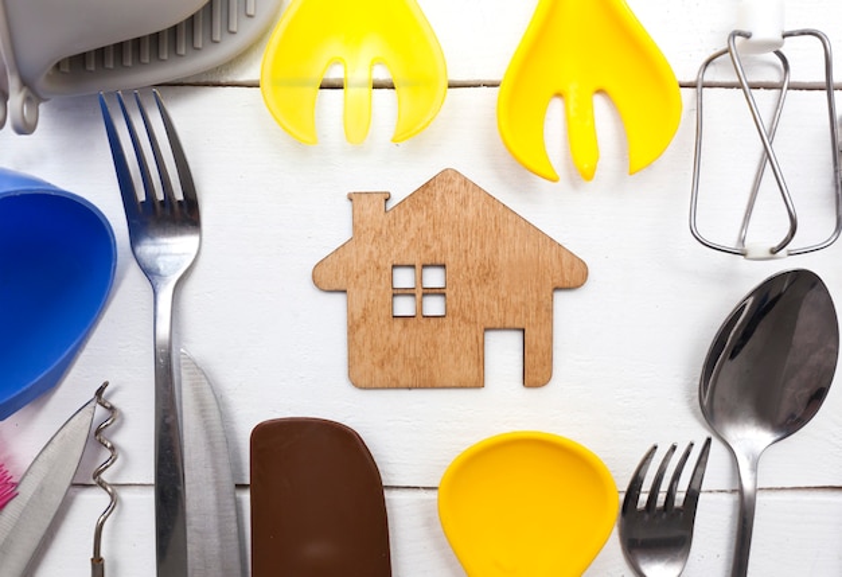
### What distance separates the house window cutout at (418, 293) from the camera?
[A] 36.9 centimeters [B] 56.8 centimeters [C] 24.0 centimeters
A

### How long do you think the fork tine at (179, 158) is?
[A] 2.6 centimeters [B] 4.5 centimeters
B

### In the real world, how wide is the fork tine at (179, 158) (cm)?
0.4 centimeters

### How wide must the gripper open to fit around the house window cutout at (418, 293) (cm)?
1.9 centimeters

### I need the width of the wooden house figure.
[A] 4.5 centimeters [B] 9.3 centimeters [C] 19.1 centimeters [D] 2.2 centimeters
B

